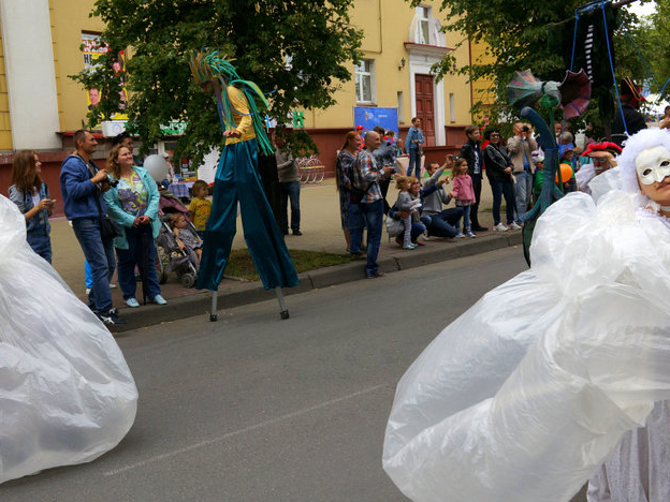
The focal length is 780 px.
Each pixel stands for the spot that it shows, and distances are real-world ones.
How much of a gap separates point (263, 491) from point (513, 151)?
10709 mm

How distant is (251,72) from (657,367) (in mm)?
7961

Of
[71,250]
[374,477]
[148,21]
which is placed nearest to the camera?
[374,477]

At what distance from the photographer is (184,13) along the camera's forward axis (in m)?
10.1

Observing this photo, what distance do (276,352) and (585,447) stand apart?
160 inches

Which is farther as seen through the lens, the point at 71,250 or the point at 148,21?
the point at 71,250

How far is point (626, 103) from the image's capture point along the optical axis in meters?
9.74

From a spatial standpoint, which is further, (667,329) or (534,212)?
(534,212)

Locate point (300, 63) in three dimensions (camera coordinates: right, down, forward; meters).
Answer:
(-0.46, -2.46, 10.26)

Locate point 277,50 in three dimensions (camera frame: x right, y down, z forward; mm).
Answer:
(-737, -2569, 10043)

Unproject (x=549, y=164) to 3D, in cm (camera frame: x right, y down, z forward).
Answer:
(183, -74, 672)

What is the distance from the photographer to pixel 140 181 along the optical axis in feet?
26.7

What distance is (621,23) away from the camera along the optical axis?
15110mm

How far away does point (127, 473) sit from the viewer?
13.4ft

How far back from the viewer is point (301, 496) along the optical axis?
3.68 metres

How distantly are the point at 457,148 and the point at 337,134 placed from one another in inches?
236

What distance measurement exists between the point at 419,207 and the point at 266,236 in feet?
15.4

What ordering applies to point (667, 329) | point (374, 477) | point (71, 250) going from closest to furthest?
point (667, 329)
point (374, 477)
point (71, 250)

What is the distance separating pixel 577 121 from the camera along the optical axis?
14.5 metres

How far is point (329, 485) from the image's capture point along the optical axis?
3783mm

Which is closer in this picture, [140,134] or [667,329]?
[667,329]

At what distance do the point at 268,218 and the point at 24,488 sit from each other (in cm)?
412

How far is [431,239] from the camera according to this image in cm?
1283
